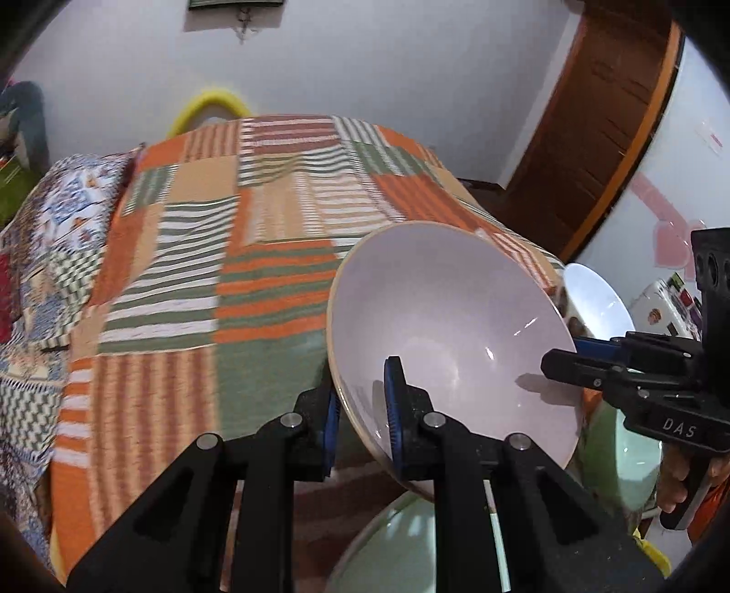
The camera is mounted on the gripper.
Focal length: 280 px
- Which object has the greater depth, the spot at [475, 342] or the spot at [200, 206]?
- the spot at [200, 206]
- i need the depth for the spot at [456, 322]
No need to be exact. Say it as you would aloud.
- eighteen centimetres
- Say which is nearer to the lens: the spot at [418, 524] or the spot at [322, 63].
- the spot at [418, 524]
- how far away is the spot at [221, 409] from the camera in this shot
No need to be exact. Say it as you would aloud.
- sixteen centimetres
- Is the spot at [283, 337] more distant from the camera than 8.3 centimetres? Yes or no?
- yes
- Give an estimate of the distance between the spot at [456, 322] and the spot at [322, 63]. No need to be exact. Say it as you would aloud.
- one hundred thirty-two centimetres
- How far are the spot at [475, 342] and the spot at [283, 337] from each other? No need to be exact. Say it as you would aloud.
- fourteen centimetres
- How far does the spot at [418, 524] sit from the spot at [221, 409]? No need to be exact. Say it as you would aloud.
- fourteen centimetres
